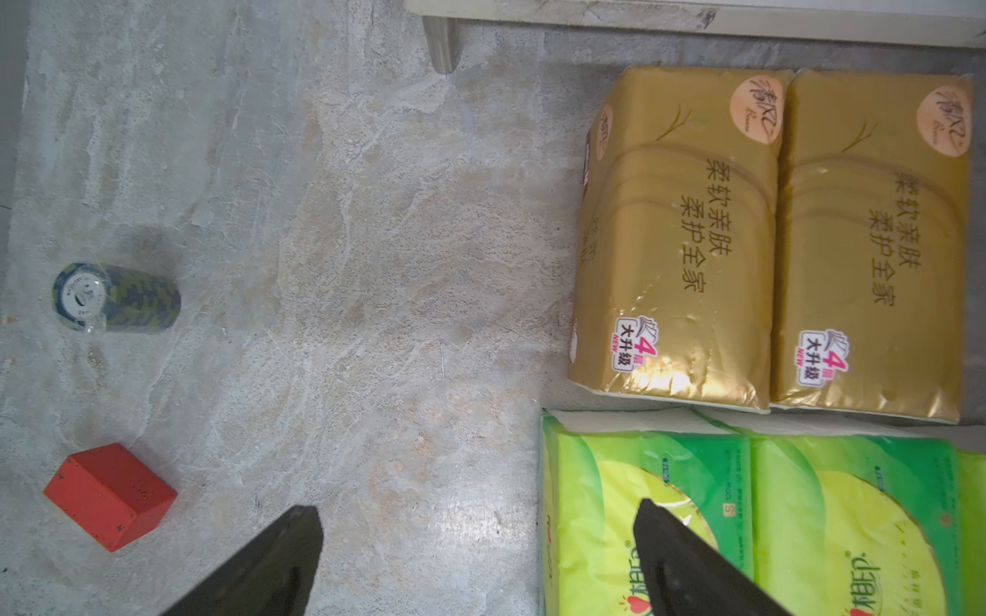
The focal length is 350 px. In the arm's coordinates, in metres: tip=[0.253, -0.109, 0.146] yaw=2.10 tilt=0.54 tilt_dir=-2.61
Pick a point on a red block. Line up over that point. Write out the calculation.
Red block: at (104, 488)
Spot straight below the gripper: (483, 414)
Offset right in the picture ≈ -0.231 m
Offset up in the picture ≈ -0.036 m
Picture right, in the arm's axes = (cos(yaw), sin(yaw)) = (cos(2.10), sin(2.10)) = (-0.505, 0.863)
Picture up, in the arm's axes = (-sin(yaw), cos(yaw)) = (-0.863, -0.505)
Move = offset right × picture right + offset up × picture up = -0.231 × (-0.505, 0.863) + (-0.036) × (-0.863, -0.505) = (0.148, -0.181) m
New position = tip + move = (0.253, -0.109) + (0.148, -0.181) = (0.401, -0.290) m
Distance to move = √(0.148² + (-0.181)²) = 0.234 m
Lined up before the move (within 0.02 m)? 0.234 ≥ 0.02, so no
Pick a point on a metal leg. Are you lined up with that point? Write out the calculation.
Metal leg: at (439, 26)
Spot straight below the gripper: (483, 414)
Offset right in the picture ≈ -0.024 m
Offset up in the picture ≈ 0.224 m
Picture right, in the arm's axes = (cos(yaw), sin(yaw)) = (cos(2.10), sin(2.10)) = (-0.505, 0.863)
Picture up, in the arm's axes = (-sin(yaw), cos(yaw)) = (-0.863, -0.505)
Move = offset right × picture right + offset up × picture up = -0.024 × (-0.505, 0.863) + 0.224 × (-0.863, -0.505) = (-0.181, -0.134) m
New position = tip + move = (0.253, -0.109) + (-0.181, -0.134) = (0.072, -0.243) m
Distance to move = √((-0.181)² + (-0.134)²) = 0.225 m
Lined up (within 0.02 m)? 0.225 ≥ 0.02, so no
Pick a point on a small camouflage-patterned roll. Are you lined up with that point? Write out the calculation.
Small camouflage-patterned roll: at (111, 298)
Spot straight below the gripper: (483, 414)
Offset right in the picture ≈ -0.214 m
Offset up in the picture ≈ 0.070 m
Picture right, in the arm's axes = (cos(yaw), sin(yaw)) = (cos(2.10), sin(2.10)) = (-0.505, 0.863)
Picture up, in the arm's axes = (-sin(yaw), cos(yaw)) = (-0.863, -0.505)
Move = offset right × picture right + offset up × picture up = -0.214 × (-0.505, 0.863) + 0.070 × (-0.863, -0.505) = (0.048, -0.220) m
New position = tip + move = (0.253, -0.109) + (0.048, -0.220) = (0.301, -0.329) m
Distance to move = √(0.048² + (-0.220)²) = 0.225 m
Lined up (within 0.02 m)? 0.225 ≥ 0.02, so no
